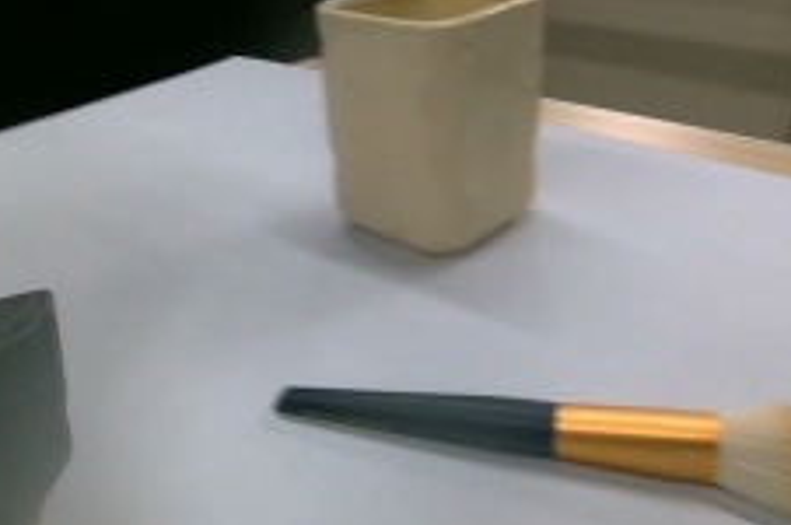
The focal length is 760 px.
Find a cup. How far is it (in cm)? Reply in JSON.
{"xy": [432, 40], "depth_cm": 29.6}
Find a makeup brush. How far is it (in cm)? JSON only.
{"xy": [736, 449], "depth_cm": 21.4}
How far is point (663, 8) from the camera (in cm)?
144.2
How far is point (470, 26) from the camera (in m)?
0.30
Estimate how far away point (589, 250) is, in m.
0.35
